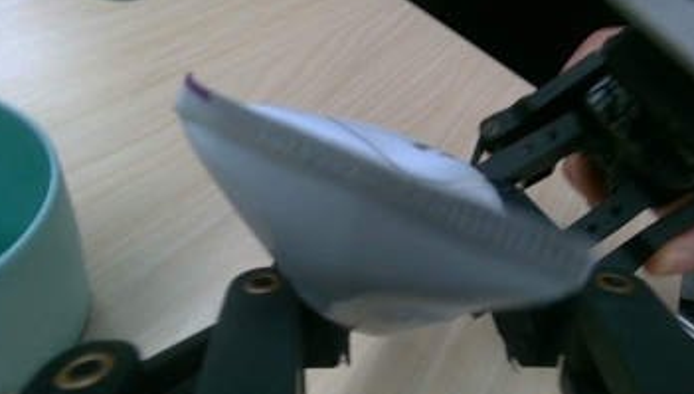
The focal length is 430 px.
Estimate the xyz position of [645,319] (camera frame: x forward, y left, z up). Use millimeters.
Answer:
(61, -44, -18)

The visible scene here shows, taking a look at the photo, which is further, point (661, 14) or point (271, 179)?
point (661, 14)

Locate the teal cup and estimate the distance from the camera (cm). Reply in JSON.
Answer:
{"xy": [2, 268], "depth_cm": 12.2}

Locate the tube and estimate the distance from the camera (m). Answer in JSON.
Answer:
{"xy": [380, 226], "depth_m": 0.063}

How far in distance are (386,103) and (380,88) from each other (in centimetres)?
2.1

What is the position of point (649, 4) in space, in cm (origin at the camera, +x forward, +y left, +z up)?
(11.7, -8.8, 5.6)

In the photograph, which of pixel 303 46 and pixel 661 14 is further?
pixel 303 46

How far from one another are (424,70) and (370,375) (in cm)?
29.7

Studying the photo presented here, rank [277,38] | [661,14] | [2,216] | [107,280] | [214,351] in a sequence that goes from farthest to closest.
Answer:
[277,38]
[107,280]
[2,216]
[661,14]
[214,351]

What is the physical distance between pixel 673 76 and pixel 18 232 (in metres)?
0.27

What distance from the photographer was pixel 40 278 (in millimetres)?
142

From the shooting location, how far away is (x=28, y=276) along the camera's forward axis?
0.442ft

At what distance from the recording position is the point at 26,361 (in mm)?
173

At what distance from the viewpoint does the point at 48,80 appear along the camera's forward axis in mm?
288

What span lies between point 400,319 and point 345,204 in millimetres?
28

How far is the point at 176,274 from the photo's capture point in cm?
23.7

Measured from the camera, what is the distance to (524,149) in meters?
0.17

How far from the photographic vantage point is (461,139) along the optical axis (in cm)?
37.4

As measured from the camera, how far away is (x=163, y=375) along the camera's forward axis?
0.217 ft
